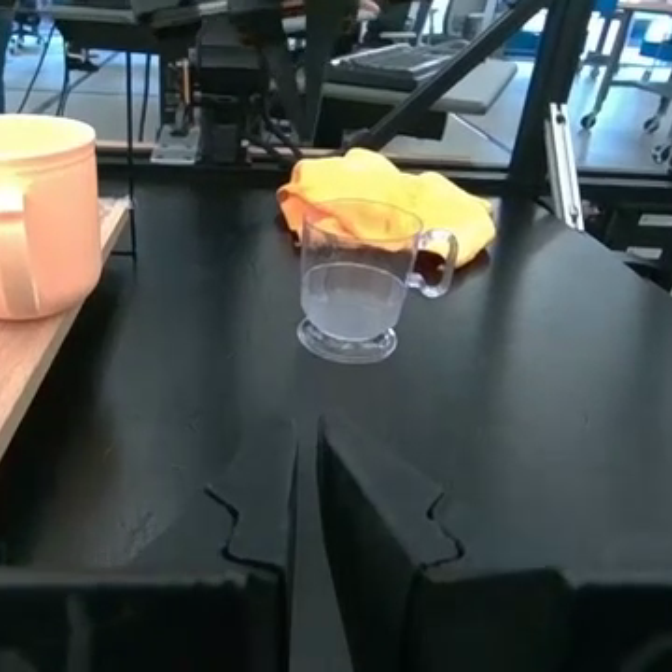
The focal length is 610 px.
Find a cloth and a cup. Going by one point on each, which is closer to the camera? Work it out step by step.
Cloth: pixel (361, 176), depth ~ 58.3 cm
Cup: pixel (372, 269), depth ~ 37.1 cm
Comparison: 37.1 < 58.3
Closer to the camera: cup
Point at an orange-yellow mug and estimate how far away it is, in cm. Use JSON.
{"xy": [8, 165], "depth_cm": 26.2}
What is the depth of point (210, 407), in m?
0.338
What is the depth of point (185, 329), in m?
0.411
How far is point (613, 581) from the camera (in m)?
0.037
